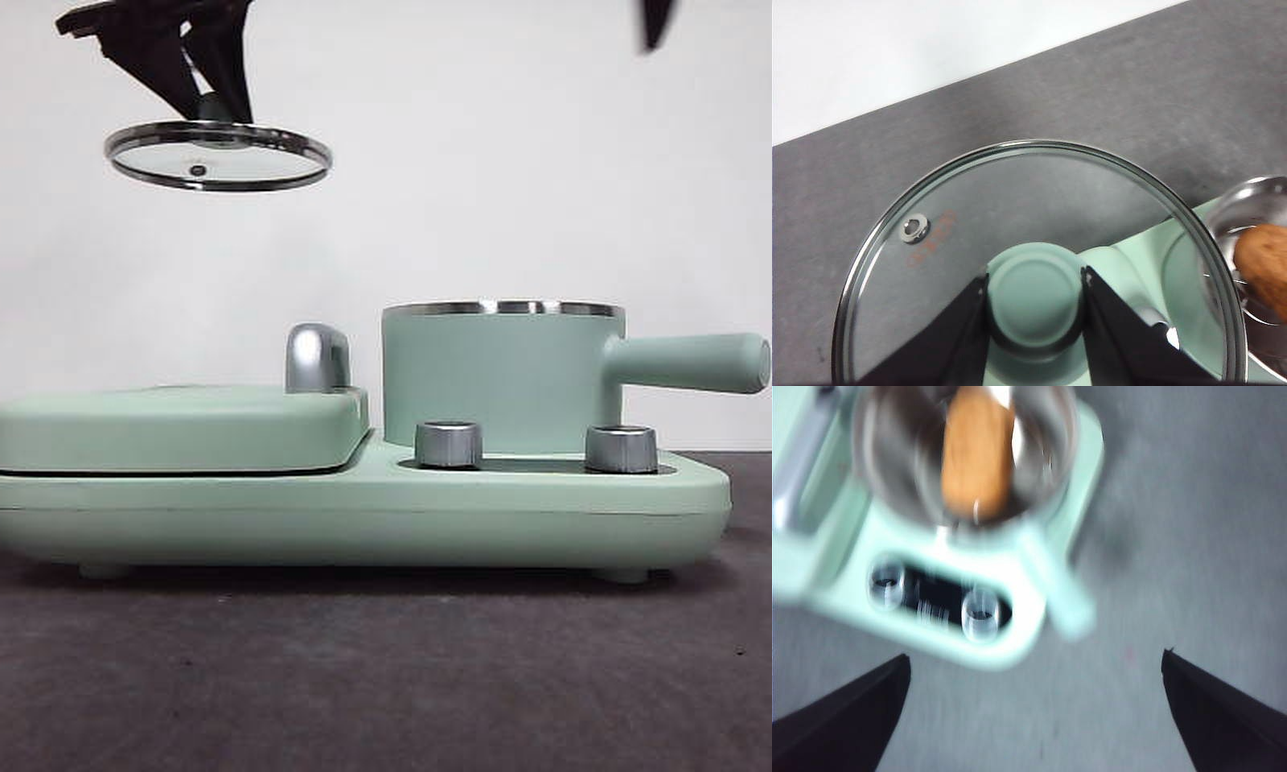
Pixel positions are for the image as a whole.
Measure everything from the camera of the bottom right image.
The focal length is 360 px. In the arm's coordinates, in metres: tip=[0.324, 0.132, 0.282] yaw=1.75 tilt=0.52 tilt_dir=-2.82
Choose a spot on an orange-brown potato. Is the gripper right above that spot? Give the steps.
Orange-brown potato: at (977, 452)
Spot straight below the gripper: (1054, 641)
Error right in the picture ≈ -0.051 m
Error up in the picture ≈ 0.134 m
Picture right, in the arm's axes = (cos(yaw), sin(yaw)) = (cos(1.75), sin(1.75)) = (-0.178, 0.984)
Picture up, in the arm's axes = (-sin(yaw), cos(yaw)) = (-0.984, -0.178)
Move = error right * picture right + error up * picture up = -0.051 * (-0.178, 0.984) + 0.134 * (-0.984, -0.178) = (-0.123, -0.074) m
Target = tip + move = (0.324, 0.132) + (-0.123, -0.074) = (0.201, 0.058) m
Length of the move = sqrt((-0.123)^2 + (-0.074)^2) = 0.144 m
Lined up (within 0.02 m)? 0.144 >= 0.02, so no
